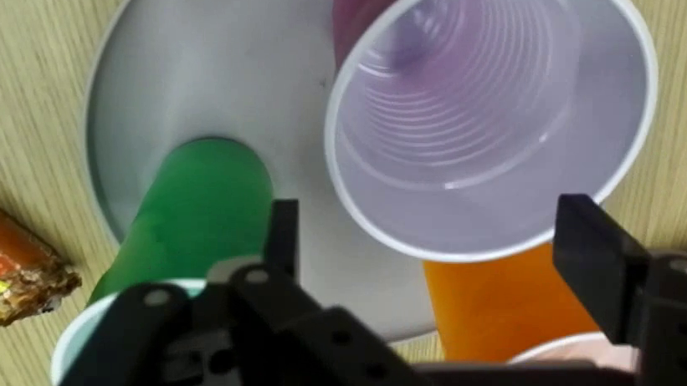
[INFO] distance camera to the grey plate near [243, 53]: 27 centimetres
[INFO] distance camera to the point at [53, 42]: 26 centimetres
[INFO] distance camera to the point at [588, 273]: 15 centimetres
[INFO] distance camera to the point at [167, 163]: 28 centimetres
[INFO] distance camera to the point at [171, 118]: 28 centimetres
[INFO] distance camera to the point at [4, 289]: 30 centimetres
